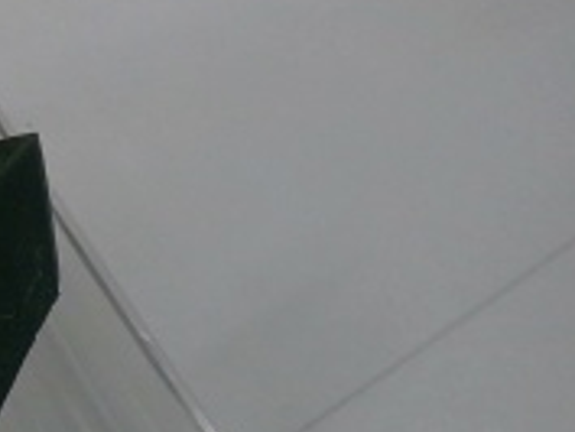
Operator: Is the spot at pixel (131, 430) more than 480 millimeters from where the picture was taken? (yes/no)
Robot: no
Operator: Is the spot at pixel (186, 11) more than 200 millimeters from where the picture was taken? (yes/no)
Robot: yes
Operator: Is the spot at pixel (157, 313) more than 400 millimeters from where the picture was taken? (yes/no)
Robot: no
